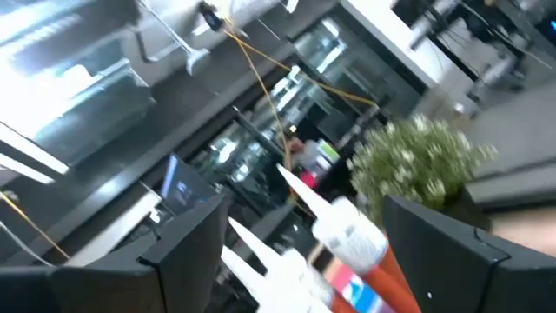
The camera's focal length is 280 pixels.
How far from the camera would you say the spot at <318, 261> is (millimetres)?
Depth: 881 millimetres.

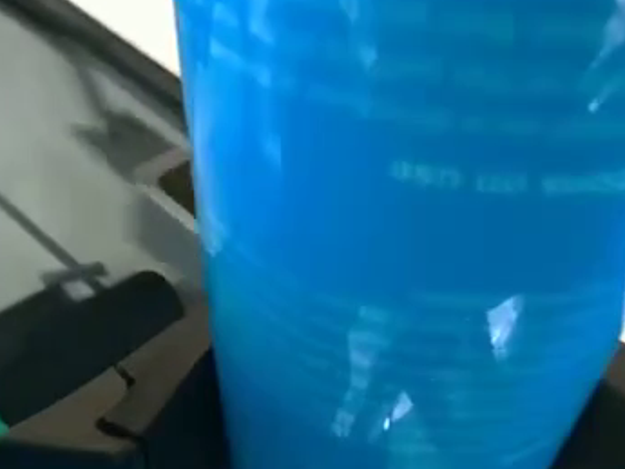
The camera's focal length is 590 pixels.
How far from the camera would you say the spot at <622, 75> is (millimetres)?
Depth: 44 millimetres.

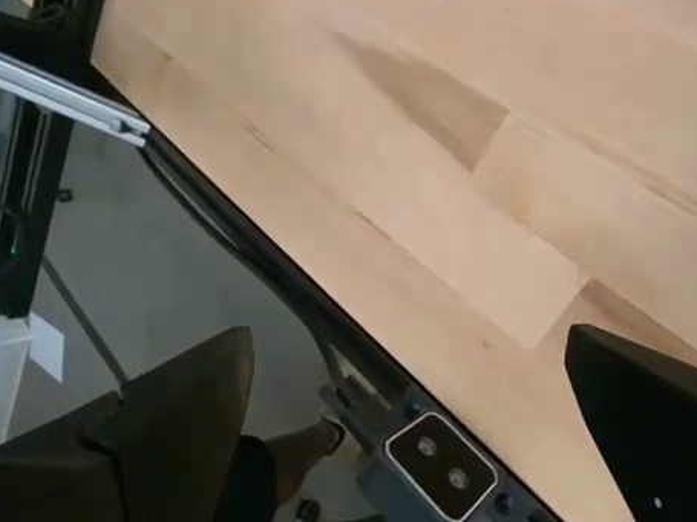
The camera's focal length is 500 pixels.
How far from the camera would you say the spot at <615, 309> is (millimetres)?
Depth: 192 millimetres.

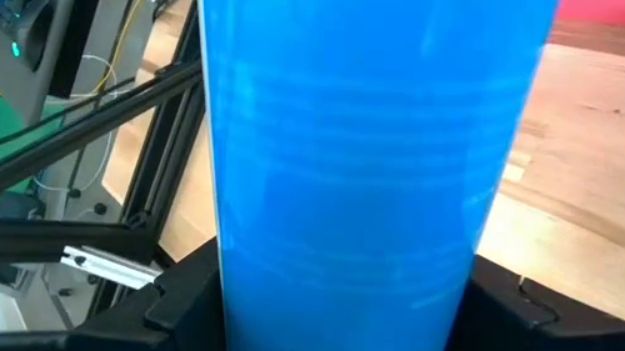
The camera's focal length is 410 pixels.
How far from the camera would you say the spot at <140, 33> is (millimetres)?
Depth: 598 millimetres.

